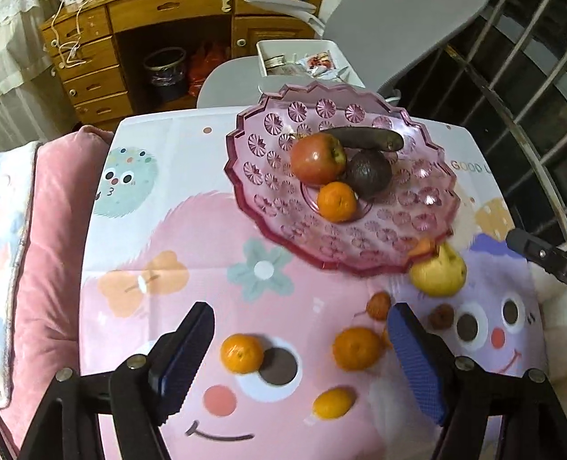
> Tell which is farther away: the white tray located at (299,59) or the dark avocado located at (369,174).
the white tray
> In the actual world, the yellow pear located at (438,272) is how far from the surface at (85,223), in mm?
roughly 636 mm
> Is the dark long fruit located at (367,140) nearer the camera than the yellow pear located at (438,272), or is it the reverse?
the yellow pear
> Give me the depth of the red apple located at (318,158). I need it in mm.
roughly 296 mm
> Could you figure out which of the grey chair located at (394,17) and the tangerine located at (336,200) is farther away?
the grey chair
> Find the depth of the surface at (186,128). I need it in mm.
roughly 374 mm
